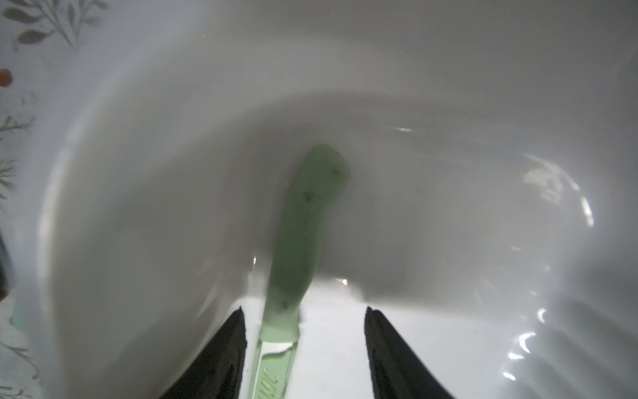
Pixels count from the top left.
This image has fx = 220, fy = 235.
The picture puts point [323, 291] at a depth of 10 cm.
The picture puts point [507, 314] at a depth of 10 cm.
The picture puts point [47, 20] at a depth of 8 cm.
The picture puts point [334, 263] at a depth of 10 cm.
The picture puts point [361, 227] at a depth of 9 cm.
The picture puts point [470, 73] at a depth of 7 cm.
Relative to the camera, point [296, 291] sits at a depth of 10 cm.
